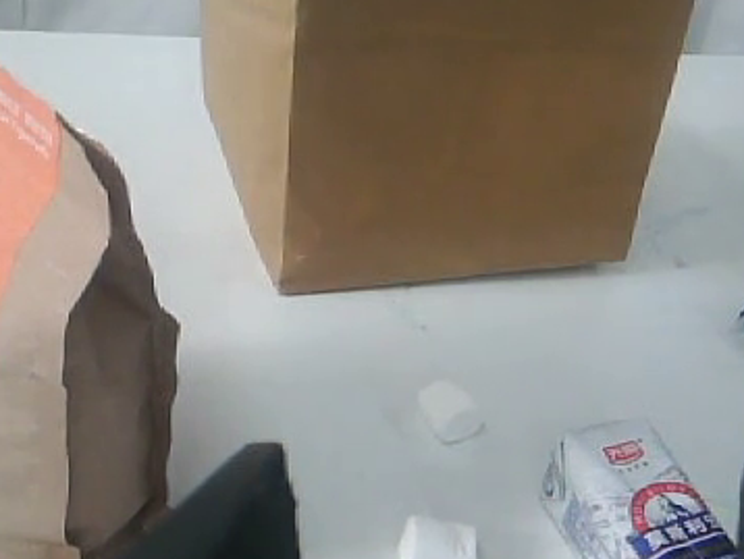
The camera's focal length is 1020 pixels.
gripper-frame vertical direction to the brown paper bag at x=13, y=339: down
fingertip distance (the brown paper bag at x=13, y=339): 8.9 inches
